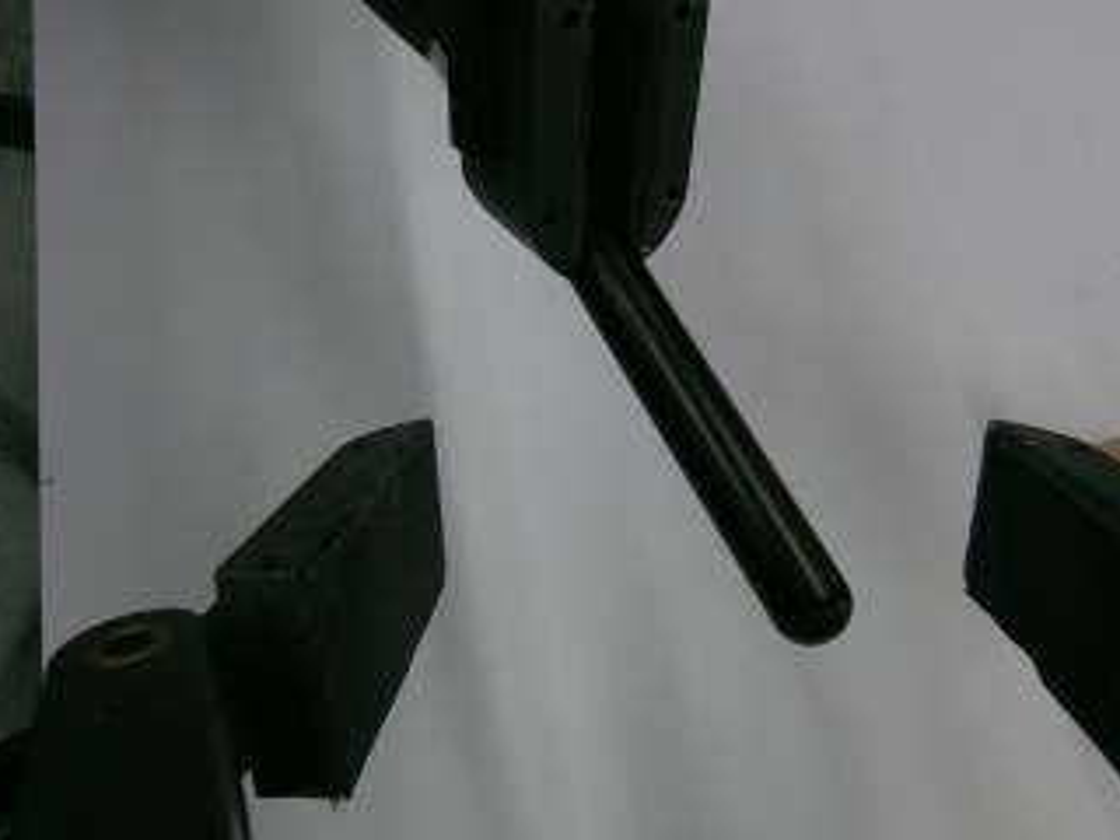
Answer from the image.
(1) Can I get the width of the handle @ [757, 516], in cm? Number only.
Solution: 1.1
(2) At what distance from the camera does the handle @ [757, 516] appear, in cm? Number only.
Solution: 10.8
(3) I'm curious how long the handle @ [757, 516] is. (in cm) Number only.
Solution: 7.2
